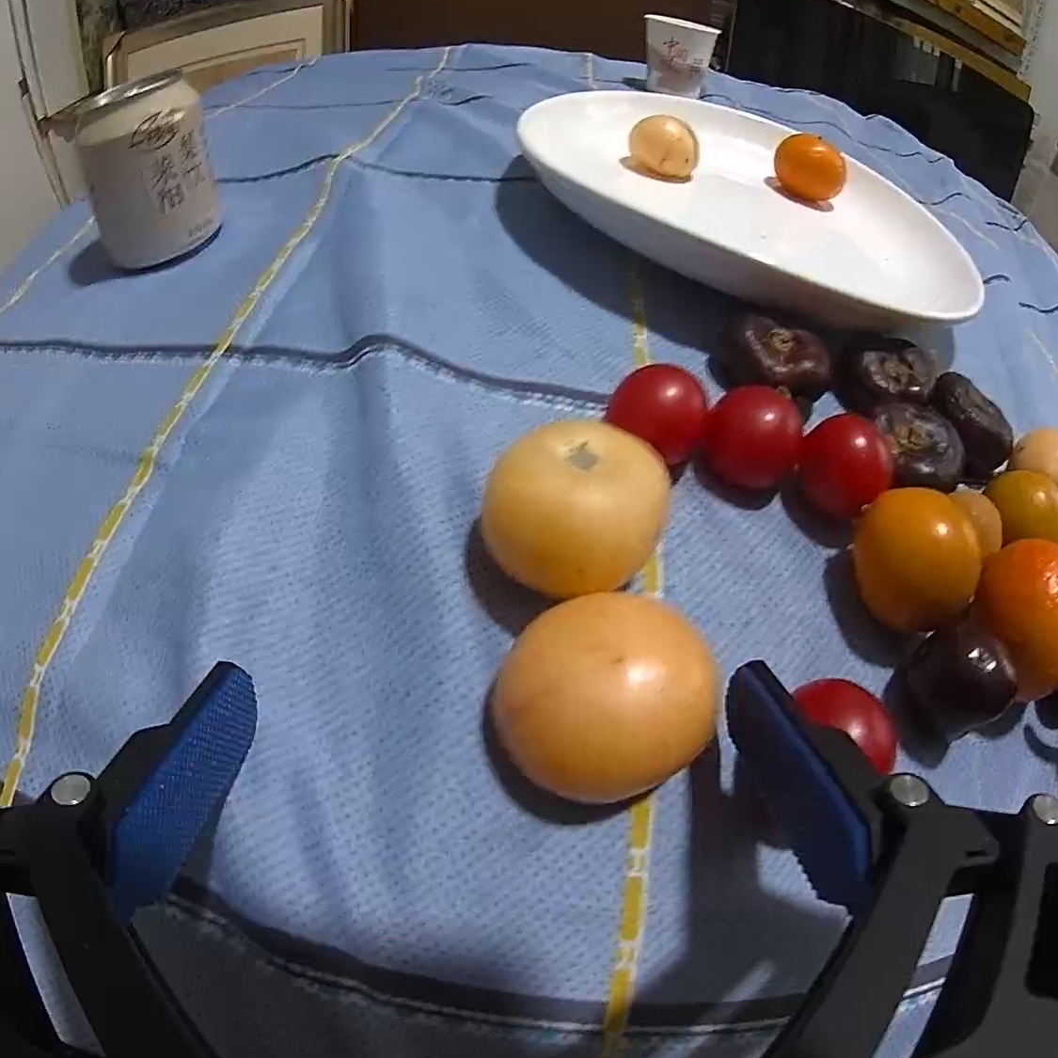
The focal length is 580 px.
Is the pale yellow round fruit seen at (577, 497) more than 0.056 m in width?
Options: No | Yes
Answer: No
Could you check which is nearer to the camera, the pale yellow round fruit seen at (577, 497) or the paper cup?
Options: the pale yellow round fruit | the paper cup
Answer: the pale yellow round fruit
